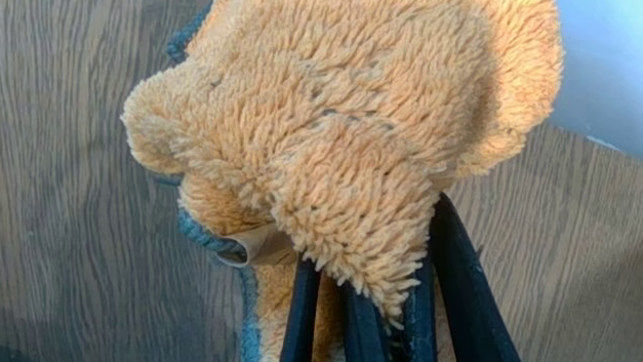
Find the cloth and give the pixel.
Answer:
(355, 81)

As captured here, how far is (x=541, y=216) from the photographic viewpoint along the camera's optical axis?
0.43 metres

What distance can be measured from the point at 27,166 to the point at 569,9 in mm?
343

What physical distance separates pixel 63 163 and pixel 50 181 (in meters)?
0.02

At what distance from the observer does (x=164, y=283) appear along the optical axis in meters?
0.46

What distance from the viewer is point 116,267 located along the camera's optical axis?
453mm

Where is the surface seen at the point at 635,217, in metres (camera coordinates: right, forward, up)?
(0.208, 0.433, -0.025)

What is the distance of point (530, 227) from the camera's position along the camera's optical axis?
436mm

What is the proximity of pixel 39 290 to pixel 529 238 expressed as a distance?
0.34 metres

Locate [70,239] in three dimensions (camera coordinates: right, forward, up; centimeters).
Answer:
(-17.3, 44.7, -4.0)

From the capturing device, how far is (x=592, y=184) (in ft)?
1.39

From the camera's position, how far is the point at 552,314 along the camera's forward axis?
459mm

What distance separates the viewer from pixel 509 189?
0.43 metres

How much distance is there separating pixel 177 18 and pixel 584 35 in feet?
0.80

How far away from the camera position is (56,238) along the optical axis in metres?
0.45
